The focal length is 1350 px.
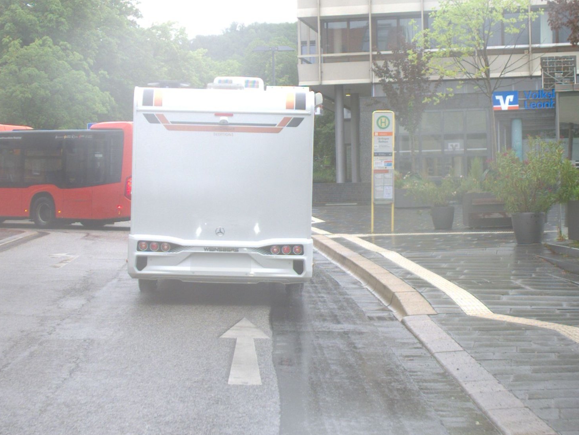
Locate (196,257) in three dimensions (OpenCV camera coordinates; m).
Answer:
(-1.11, 0.47, 16.05)

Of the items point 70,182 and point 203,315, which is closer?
point 203,315

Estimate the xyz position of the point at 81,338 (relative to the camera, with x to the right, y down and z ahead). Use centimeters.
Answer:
(-199, 115, 1292)

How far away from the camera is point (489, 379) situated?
10526mm

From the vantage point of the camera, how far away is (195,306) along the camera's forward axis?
52.5ft

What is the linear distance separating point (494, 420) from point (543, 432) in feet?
1.75

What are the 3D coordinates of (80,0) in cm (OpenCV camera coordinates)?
(-952, -978, 6136)

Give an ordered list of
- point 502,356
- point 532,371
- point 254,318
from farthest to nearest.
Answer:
point 254,318, point 502,356, point 532,371

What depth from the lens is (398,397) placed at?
9.74 meters

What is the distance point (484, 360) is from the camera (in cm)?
1155

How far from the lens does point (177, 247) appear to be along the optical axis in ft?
52.5

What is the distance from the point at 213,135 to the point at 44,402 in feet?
23.9

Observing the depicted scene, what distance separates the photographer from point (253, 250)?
52.6 ft

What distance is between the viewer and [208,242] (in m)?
16.1

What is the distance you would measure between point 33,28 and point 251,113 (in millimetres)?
45846

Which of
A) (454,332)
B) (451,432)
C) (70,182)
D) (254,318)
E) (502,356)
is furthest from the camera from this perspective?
(70,182)

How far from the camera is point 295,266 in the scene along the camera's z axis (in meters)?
16.1

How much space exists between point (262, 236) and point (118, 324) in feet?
8.55

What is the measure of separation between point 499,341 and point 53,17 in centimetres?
5005

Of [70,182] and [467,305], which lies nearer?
[467,305]

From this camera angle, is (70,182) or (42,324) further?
(70,182)

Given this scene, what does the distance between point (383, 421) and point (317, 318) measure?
7341 millimetres

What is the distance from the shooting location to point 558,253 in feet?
75.9
